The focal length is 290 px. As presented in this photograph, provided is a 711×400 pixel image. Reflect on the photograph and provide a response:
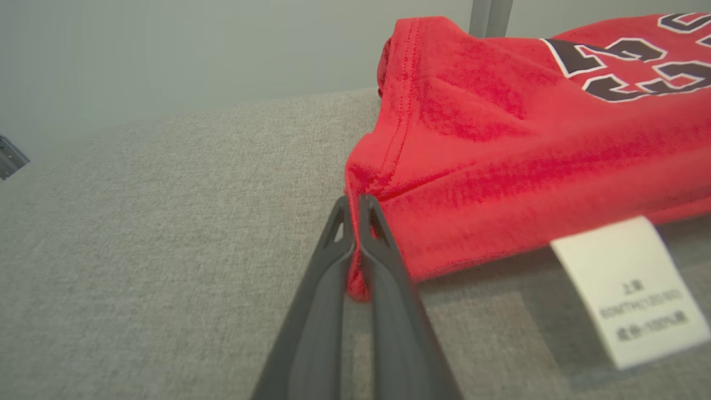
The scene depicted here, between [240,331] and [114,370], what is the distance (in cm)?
4.7

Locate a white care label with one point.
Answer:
(631, 290)

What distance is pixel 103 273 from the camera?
0.414 feet

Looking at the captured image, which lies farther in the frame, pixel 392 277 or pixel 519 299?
pixel 519 299

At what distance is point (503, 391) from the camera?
3.27 inches

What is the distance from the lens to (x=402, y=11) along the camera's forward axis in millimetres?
446

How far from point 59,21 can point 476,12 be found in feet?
2.269

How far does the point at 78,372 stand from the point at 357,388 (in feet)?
0.334

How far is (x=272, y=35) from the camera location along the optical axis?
1.518 ft

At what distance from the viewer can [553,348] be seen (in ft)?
0.289

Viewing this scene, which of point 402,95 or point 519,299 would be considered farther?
point 402,95

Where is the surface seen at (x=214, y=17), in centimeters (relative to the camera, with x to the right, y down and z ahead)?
(-22.6, -29.3, 43.8)

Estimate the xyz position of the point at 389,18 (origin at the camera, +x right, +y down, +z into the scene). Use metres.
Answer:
(0.056, -0.295, 0.453)

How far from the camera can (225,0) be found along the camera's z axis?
0.422 meters

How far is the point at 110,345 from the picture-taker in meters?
0.104

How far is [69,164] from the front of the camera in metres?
0.207

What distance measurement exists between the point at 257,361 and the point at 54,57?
697 mm
